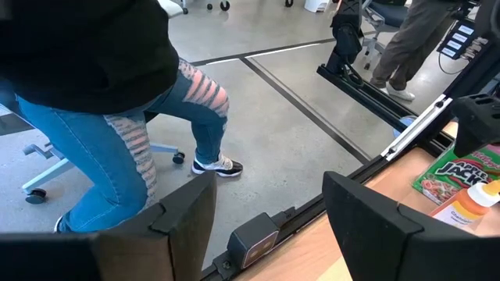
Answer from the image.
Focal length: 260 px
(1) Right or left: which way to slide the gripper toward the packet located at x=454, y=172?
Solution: I'd say right.
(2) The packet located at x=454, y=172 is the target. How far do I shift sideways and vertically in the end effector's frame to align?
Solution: The gripper should go 29.2 centimeters right and 12.1 centimeters down.
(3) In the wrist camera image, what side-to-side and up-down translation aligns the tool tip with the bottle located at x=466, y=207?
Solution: Roughly 26.4 centimeters right and 13.7 centimeters down.
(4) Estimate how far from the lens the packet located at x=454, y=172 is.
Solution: I'd say 37.1 centimeters.
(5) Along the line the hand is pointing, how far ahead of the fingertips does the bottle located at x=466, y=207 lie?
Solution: Around 17.3 centimeters forward.
